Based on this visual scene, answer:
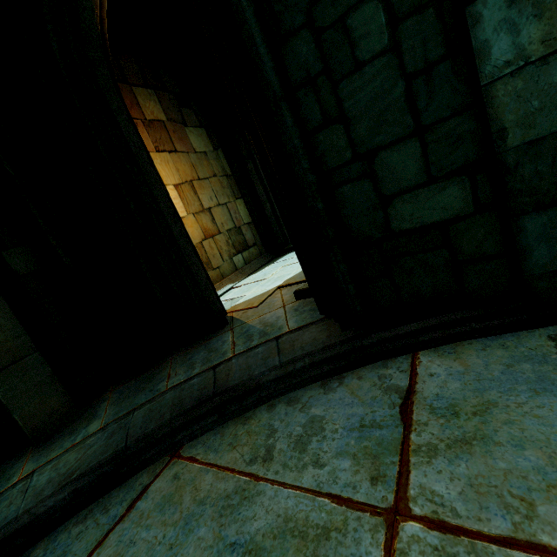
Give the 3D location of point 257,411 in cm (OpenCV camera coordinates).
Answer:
(-17, 105, 221)

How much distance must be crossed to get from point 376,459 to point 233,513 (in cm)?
81

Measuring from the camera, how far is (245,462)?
1.78m

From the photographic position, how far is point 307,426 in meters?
1.85

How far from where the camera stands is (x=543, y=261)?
1.75 metres

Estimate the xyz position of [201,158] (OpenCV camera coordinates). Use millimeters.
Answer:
(-2074, -3223, 7500)

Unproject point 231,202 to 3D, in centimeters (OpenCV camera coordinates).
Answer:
(-136, -223, 814)

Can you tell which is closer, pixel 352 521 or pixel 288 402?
pixel 352 521

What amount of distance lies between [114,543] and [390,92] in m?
3.22

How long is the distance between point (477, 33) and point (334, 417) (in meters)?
2.36

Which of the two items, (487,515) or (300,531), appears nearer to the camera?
(487,515)

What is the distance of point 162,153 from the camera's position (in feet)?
21.3

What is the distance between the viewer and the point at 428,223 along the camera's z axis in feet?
6.61

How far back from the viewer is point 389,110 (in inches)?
73.0

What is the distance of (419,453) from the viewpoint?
4.56 feet

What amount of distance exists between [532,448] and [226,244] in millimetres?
7067

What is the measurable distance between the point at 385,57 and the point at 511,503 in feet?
7.80

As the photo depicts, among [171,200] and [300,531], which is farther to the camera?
[171,200]

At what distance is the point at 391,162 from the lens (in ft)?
6.44

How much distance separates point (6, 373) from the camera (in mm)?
3014

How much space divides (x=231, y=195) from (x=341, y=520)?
26.2ft

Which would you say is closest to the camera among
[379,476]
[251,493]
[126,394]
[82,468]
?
[379,476]

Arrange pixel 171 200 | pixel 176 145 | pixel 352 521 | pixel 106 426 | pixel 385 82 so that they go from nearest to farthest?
pixel 352 521 → pixel 385 82 → pixel 106 426 → pixel 171 200 → pixel 176 145
